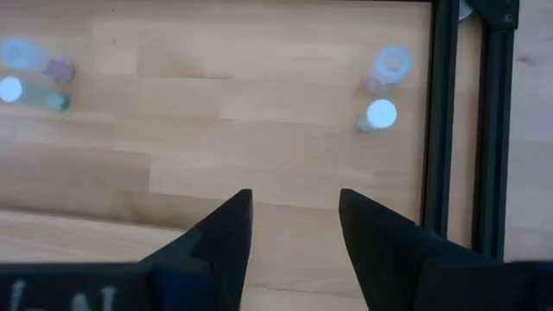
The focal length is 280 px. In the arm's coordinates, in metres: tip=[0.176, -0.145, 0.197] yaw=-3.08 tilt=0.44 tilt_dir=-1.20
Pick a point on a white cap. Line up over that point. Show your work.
White cap: at (10, 83)
Going straight down, the gripper lands at: (312, 181)
Error right in the picture ≈ -0.317 m
Error up in the picture ≈ 0.104 m
Picture right, in the arm's axes = (cos(yaw), sin(yaw)) = (cos(-3.08), sin(-3.08)) = (-0.998, -0.062)
Picture up, in the arm's axes = (-sin(yaw), cos(yaw)) = (0.062, -0.998)
Move = error right × picture right + error up × picture up = -0.317 × (-0.998, -0.062) + 0.104 × (0.062, -0.998) = (0.323, -0.084) m
New position = tip + move = (0.176, -0.145) + (0.323, -0.084) = (0.499, -0.229) m
Distance to move = √(0.323² + (-0.084)²) = 0.334 m
Lined up to begin with (within 0.02 m)? 0.334 ≥ 0.02, so no
